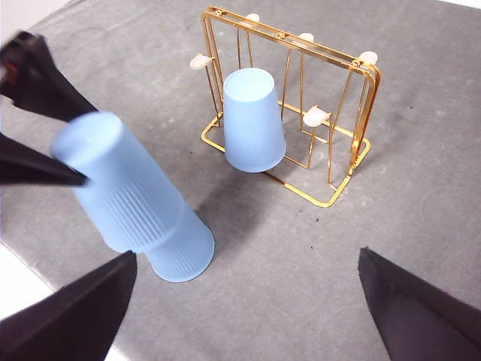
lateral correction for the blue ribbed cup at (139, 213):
left
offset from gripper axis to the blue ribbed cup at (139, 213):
left: 92 mm, then down: 60 mm
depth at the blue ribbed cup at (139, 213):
289 mm
